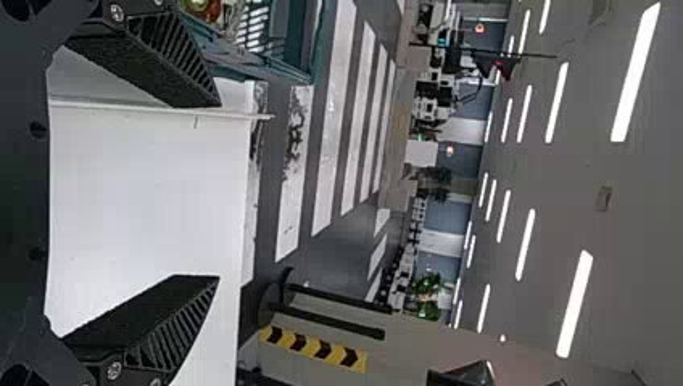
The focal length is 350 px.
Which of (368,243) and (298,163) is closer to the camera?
(298,163)

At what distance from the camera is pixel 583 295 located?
3.539 meters

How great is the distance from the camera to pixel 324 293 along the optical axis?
2.834 m

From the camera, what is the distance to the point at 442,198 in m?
13.285

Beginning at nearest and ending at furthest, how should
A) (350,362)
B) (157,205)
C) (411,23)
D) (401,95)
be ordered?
(157,205) < (350,362) < (411,23) < (401,95)

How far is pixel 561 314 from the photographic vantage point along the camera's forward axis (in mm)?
4020

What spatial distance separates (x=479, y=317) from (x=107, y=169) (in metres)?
9.530

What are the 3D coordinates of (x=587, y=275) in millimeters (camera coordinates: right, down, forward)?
(2512, 868, 3543)

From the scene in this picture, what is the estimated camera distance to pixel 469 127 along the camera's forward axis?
500.95 inches

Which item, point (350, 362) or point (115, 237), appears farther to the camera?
point (350, 362)

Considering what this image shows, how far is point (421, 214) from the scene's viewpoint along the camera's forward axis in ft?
44.795

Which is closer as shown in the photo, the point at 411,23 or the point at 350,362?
the point at 350,362

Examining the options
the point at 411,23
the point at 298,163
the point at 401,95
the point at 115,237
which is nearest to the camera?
the point at 115,237

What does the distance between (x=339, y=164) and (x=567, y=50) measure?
443.0 centimetres

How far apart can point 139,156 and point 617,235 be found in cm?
387.4

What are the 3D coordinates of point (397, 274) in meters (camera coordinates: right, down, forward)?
(1.628, 2.445, 10.282)

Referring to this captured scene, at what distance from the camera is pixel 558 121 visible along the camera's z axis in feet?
17.728

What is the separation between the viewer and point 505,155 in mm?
9193

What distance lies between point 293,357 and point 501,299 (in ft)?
18.566

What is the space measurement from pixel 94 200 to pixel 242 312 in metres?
2.087

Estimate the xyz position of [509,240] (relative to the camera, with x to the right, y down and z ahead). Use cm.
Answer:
(345.5, 101.2, 715.4)

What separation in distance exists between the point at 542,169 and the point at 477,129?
23.919ft

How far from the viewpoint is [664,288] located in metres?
2.414
